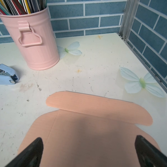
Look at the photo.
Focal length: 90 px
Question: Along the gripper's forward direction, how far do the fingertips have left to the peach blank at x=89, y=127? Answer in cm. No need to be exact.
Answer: About 6 centimetres.

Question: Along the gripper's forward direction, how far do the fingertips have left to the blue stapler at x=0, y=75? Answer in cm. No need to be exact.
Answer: About 14 centimetres.

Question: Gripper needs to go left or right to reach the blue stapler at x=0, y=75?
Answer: Easy: left.

